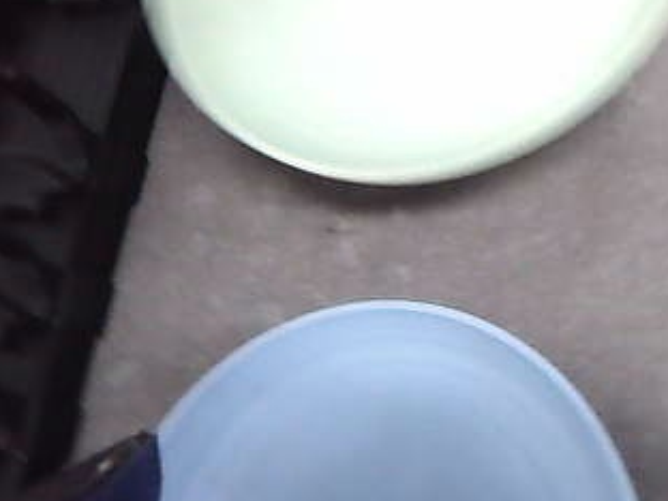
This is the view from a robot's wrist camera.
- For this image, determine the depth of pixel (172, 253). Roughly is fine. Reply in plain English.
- 443 millimetres or so.
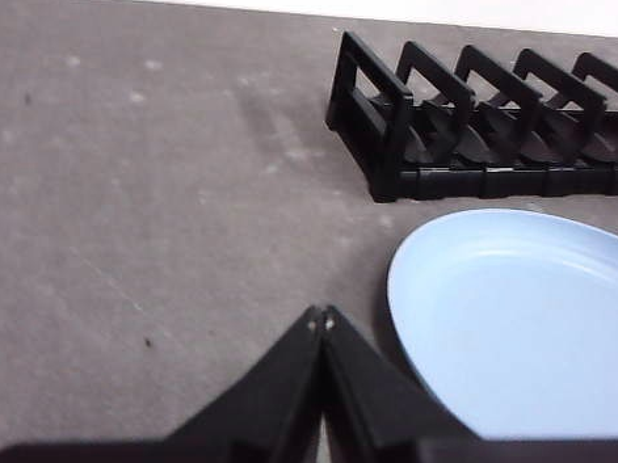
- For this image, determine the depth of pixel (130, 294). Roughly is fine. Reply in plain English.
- 292 millimetres or so.
